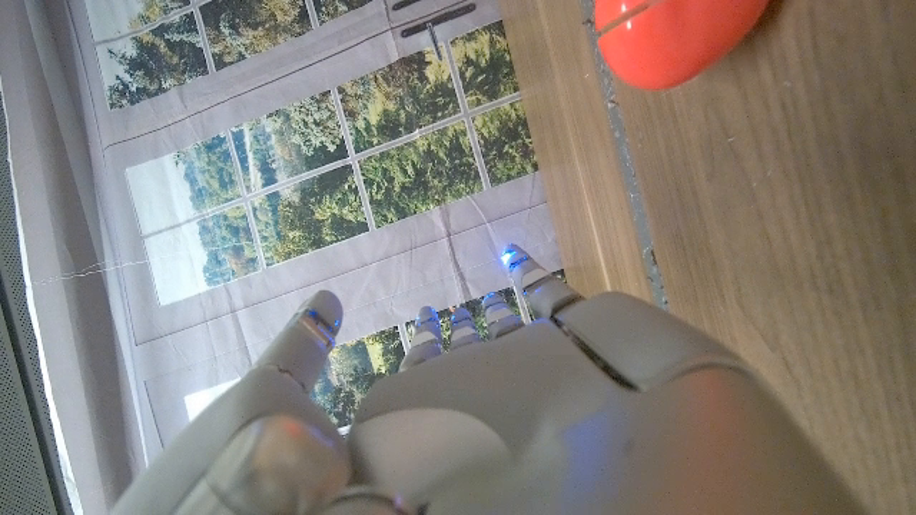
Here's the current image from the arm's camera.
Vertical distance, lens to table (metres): 0.12
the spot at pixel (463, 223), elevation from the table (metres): 0.13
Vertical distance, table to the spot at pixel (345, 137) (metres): 0.29
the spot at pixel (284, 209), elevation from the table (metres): 0.42
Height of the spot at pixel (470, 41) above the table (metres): 0.06
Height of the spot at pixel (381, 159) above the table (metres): 0.24
